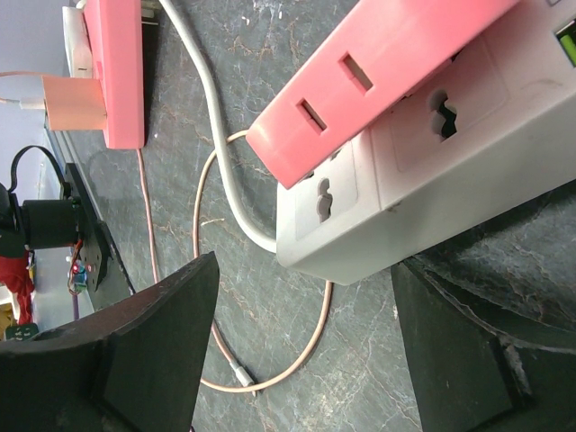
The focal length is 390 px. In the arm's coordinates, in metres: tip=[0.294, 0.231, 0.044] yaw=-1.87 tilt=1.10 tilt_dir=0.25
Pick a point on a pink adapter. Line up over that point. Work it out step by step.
Pink adapter: pixel (396, 38)
Spot straight below the gripper: (304, 261)
Error right in the image ~ 0.065 m
Error up in the image ~ 0.053 m
Image right, in the arm's axes = (cos(yaw), sin(yaw)) = (cos(-1.87), sin(-1.87)) = (-0.295, -0.956)
Image up, in the arm's axes = (-sin(yaw), cos(yaw)) = (0.956, -0.295)
Move = error right * image right + error up * image up = 0.065 * (-0.295, -0.956) + 0.053 * (0.956, -0.295) = (0.031, -0.078) m
New position = tip + move = (0.294, 0.231) + (0.031, -0.078) = (0.325, 0.153) m
Distance to move = sqrt(0.031**2 + (-0.078)**2) = 0.084 m
Lined up before the move (within 0.02 m)? 0.084 >= 0.02, so no
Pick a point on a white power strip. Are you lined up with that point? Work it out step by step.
White power strip: pixel (555, 116)
Spot straight below the gripper: (304, 261)
Error right in the image ~ 0.085 m
Error up in the image ~ 0.039 m
Image right, in the arm's axes = (cos(yaw), sin(yaw)) = (cos(-1.87), sin(-1.87)) = (-0.295, -0.956)
Image up, in the arm's axes = (-sin(yaw), cos(yaw)) = (0.956, -0.295)
Move = error right * image right + error up * image up = 0.085 * (-0.295, -0.956) + 0.039 * (0.956, -0.295) = (0.012, -0.093) m
New position = tip + move = (0.294, 0.231) + (0.012, -0.093) = (0.306, 0.138) m
Distance to move = sqrt(0.012**2 + (-0.093)**2) = 0.094 m
Lined up (within 0.02 m)? 0.094 >= 0.02, so no
